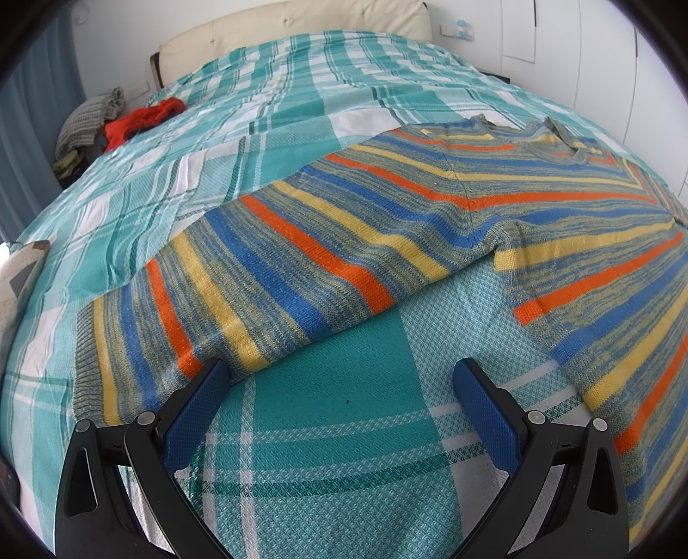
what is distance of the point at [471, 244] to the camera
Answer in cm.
11.9
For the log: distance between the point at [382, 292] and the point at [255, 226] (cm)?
8.4
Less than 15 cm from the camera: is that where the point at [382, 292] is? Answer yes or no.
yes
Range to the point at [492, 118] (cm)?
25.7
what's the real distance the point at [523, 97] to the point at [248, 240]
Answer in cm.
67.3
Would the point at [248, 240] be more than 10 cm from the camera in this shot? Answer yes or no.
yes
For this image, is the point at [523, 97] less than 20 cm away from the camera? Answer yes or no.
no
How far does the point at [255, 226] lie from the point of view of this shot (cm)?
14.6
